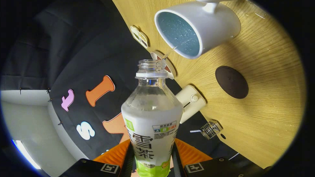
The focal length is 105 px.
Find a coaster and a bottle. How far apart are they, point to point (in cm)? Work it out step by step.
Coaster: pixel (231, 82), depth ≈ 20.0 cm
Bottle: pixel (151, 127), depth ≈ 8.5 cm
Offset across the image ≈ 20.1 cm
Depth offset = 20.0 − 8.5 = 11.5 cm
Distance = √(offset across the image² + depth offset²) = √(20.1² + 11.5²) = 23.2 cm
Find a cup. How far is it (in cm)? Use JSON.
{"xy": [198, 27], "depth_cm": 7.4}
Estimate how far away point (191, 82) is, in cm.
45.4
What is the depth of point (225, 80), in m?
0.22
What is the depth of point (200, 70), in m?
0.31
